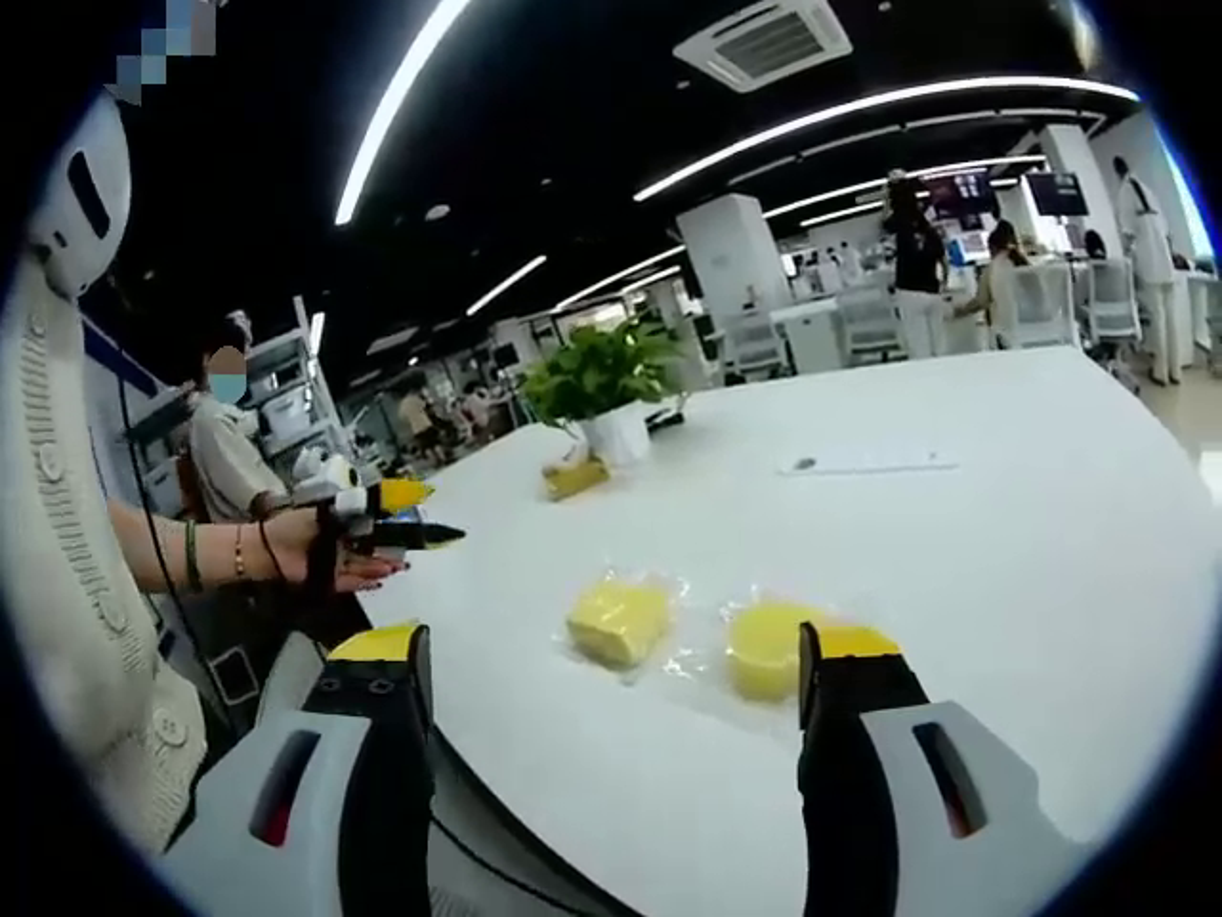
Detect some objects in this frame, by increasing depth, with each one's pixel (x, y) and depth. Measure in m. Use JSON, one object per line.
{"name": "yellow block", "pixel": [388, 642], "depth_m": 0.089}
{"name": "yellow block", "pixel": [611, 623], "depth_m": 0.359}
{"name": "green potted plant", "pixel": [598, 383], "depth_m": 0.816}
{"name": "yellow block", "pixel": [562, 484], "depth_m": 0.850}
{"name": "white office chair", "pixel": [871, 325], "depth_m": 2.583}
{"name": "white office chair", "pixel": [753, 344], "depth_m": 3.454}
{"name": "black monitor", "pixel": [505, 356], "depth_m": 5.563}

